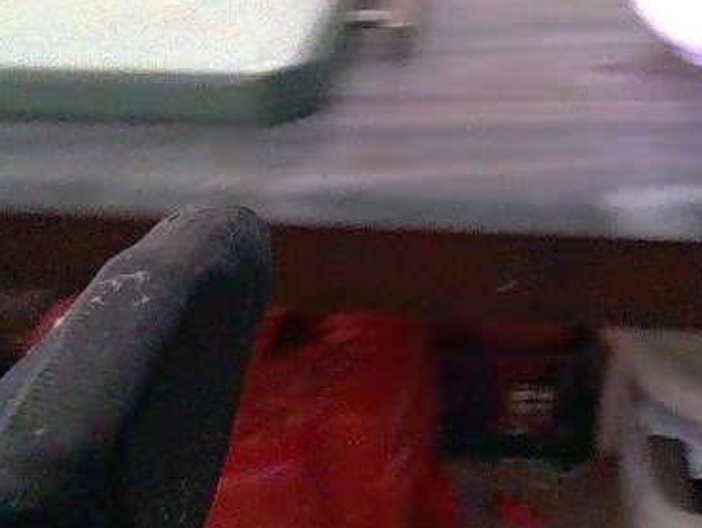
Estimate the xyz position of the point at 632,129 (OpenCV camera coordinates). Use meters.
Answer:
(0.112, -0.053, 0.292)

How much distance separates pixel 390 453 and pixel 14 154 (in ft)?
1.10

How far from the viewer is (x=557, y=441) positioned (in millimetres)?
981

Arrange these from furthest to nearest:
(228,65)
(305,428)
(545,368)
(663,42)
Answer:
(545,368), (305,428), (663,42), (228,65)

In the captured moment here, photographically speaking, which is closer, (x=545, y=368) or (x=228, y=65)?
(x=228, y=65)

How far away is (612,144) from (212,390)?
23.8cm

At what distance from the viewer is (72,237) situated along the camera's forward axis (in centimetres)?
29.3

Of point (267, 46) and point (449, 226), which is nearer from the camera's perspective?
point (449, 226)

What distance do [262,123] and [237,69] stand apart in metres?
0.02

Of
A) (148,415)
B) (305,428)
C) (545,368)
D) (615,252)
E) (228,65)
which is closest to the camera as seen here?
(148,415)

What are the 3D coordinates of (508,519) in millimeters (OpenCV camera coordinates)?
(192, 309, 945)

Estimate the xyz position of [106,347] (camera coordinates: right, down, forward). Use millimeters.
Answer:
(-20, 7, 68)

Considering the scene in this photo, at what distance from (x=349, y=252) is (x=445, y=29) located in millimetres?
163

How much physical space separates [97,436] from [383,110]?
0.26m

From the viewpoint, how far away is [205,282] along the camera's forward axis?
8.0 centimetres

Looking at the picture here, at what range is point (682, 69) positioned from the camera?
0.33 meters

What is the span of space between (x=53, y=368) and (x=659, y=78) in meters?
0.32

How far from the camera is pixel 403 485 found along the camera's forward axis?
56.5 cm

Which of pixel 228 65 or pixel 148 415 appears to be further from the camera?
pixel 228 65

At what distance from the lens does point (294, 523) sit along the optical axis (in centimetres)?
53.4

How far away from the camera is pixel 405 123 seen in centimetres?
30.4

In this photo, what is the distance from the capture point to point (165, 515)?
7.2cm

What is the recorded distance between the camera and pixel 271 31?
334mm
